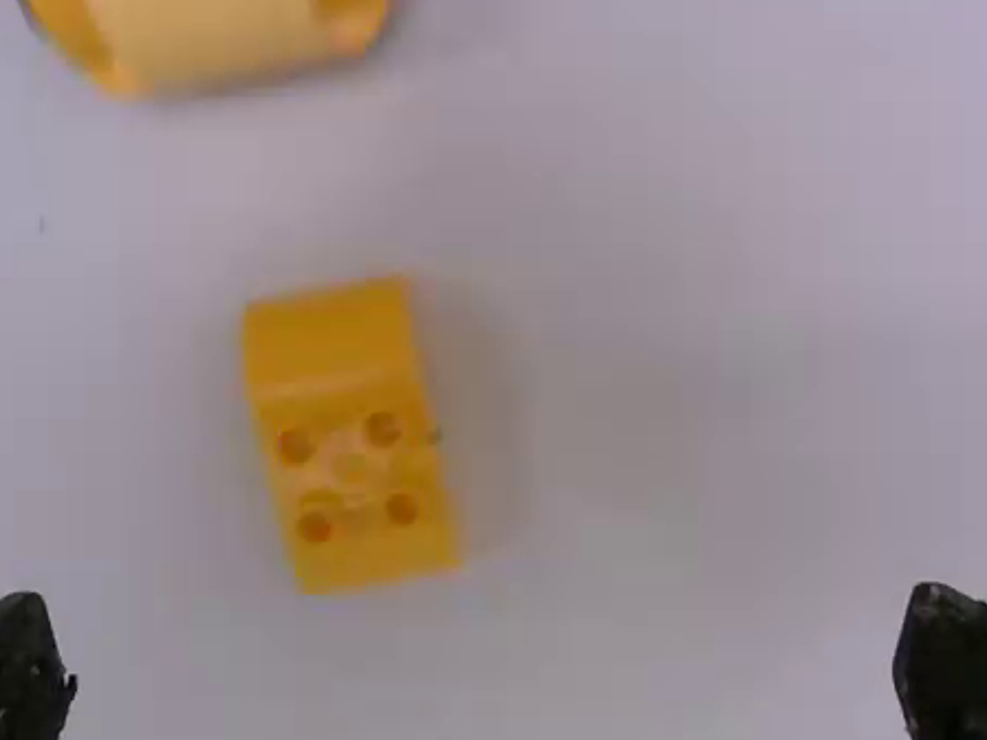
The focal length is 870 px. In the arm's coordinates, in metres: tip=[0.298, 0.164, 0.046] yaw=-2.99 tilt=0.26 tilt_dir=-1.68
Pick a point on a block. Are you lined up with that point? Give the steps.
Block: at (353, 432)
Spot straight below the gripper: (452, 411)
Error right in the picture ≈ -0.018 m
Error up in the picture ≈ 0.005 m, ignoring height (the point only appears below the landing spot because of the viewpoint)
Picture right, in the arm's axes = (cos(yaw), sin(yaw)) = (cos(-2.99), sin(-2.99)) = (-0.989, -0.151)
Picture up, in the arm's axes = (-sin(yaw), cos(yaw)) = (0.151, -0.989)
Move = error right * picture right + error up * picture up = -0.018 * (-0.989, -0.151) + 0.005 * (0.151, -0.989) = (0.019, -0.002) m
Goal = tip + move = (0.298, 0.164) + (0.019, -0.002) = (0.317, 0.162) m
Length of the move = sqrt(0.019^2 + (-0.002)^2) = 0.019 m
Lined up (within 0.02 m)? 0.019 < 0.02, so yes
